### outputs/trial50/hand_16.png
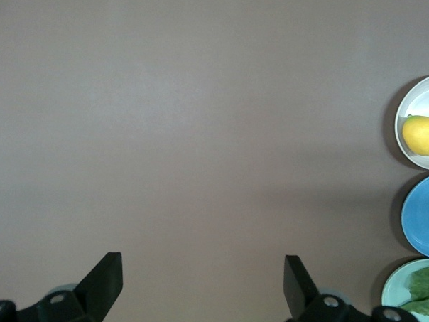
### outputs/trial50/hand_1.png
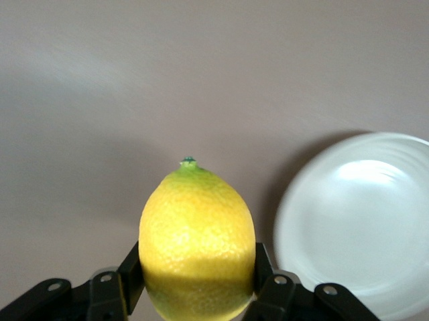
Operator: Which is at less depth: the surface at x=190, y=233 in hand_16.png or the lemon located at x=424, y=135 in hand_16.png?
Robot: the lemon located at x=424, y=135 in hand_16.png
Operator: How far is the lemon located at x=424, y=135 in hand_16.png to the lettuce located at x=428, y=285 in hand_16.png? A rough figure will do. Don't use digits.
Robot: three hundred forty-three millimetres
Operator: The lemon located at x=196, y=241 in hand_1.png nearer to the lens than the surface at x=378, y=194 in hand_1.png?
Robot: yes
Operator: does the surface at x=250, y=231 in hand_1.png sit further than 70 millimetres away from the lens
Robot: yes
